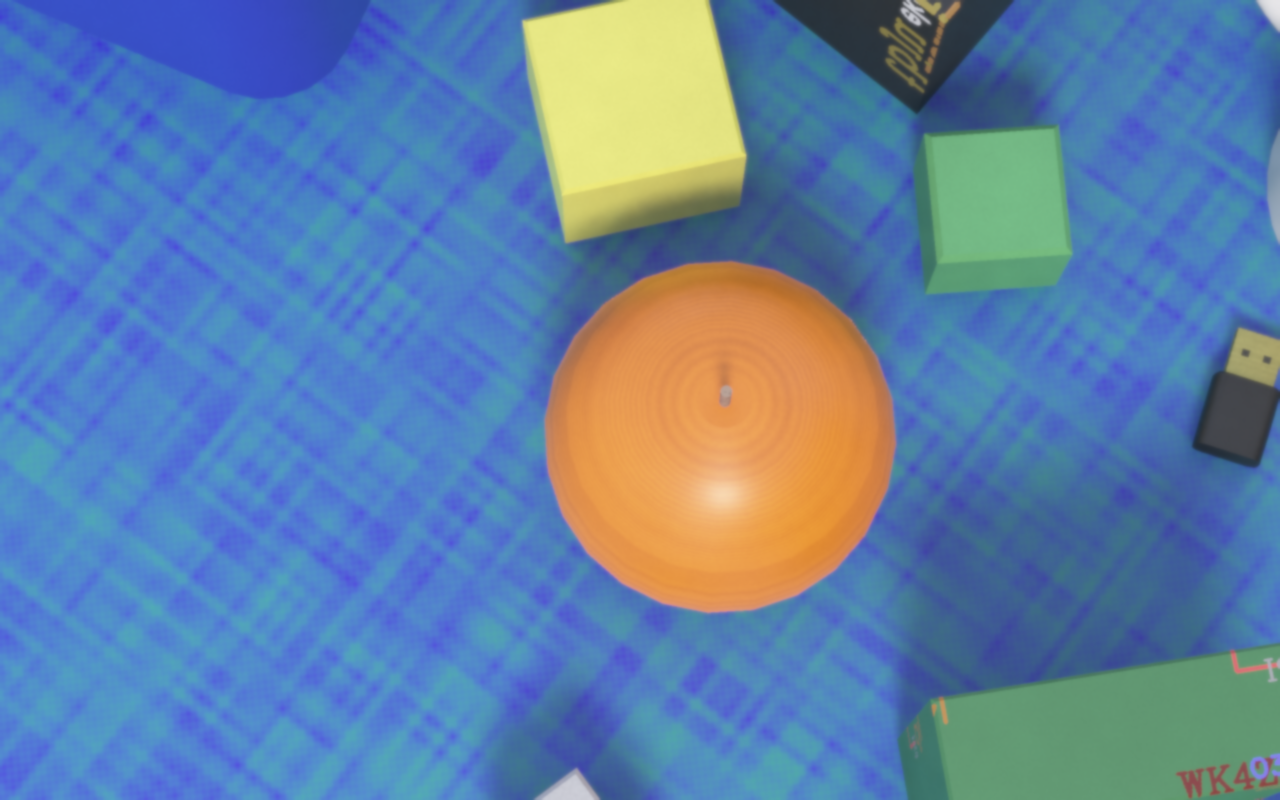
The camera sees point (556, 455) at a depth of 669 millimeters.
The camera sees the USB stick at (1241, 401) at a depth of 715 millimeters.
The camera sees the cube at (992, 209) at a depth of 701 millimeters.
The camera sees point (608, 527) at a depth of 661 millimeters.
